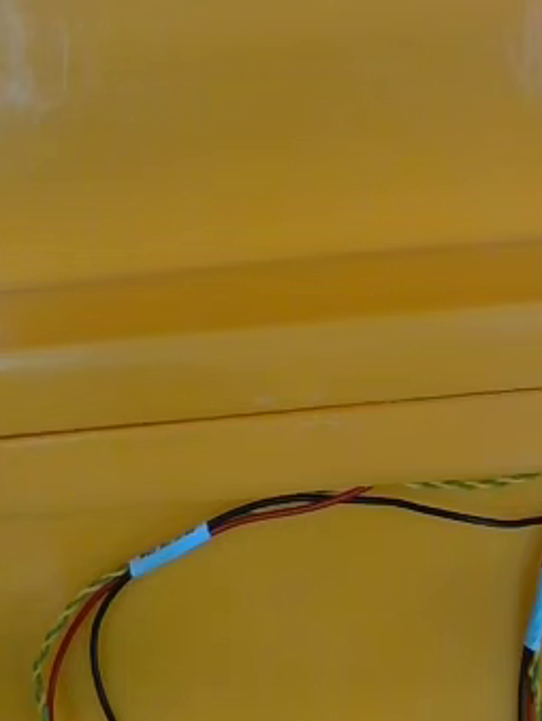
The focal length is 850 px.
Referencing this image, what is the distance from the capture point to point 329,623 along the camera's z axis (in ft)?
0.723

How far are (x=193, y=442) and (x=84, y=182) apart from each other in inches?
3.27

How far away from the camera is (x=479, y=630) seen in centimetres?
22.0

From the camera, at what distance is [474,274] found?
17.4cm

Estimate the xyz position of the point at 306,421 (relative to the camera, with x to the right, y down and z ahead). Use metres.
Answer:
(0.006, 0.011, 0.145)

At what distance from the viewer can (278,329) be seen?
14.3cm

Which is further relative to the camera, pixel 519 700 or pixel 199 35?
pixel 519 700

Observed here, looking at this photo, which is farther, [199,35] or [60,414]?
[199,35]

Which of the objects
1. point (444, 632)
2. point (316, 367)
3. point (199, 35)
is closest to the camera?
point (316, 367)

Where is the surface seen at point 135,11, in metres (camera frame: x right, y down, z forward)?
(-0.030, -0.076, 0.192)

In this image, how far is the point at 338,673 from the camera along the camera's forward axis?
223mm

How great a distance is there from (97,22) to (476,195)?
94mm

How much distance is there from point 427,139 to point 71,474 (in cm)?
11.1

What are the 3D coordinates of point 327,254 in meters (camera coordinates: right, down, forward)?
(0.013, -0.025, 0.202)

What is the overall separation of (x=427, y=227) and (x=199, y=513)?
9.1 cm

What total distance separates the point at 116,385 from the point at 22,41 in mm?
94

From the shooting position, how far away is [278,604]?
220 millimetres

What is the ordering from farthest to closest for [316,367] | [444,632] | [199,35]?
[444,632] → [199,35] → [316,367]

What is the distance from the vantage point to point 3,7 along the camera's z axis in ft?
0.634

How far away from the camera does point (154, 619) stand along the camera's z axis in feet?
0.727

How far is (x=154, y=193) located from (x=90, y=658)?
0.124 meters

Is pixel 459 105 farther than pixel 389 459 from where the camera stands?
Yes

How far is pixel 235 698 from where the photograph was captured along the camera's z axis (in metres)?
0.226
